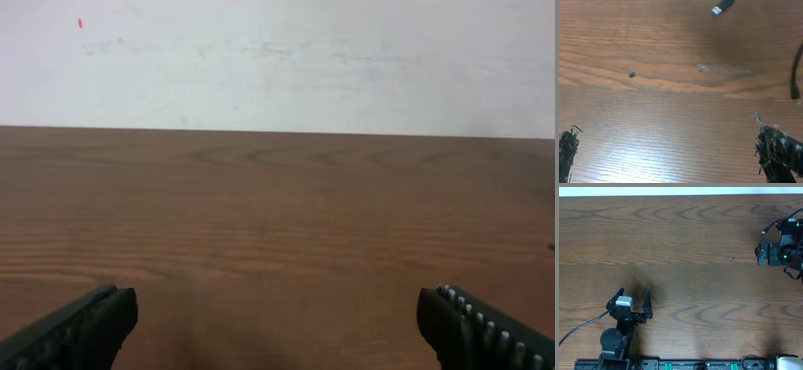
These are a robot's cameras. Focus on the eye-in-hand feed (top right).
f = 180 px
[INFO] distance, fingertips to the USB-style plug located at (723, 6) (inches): 11.0
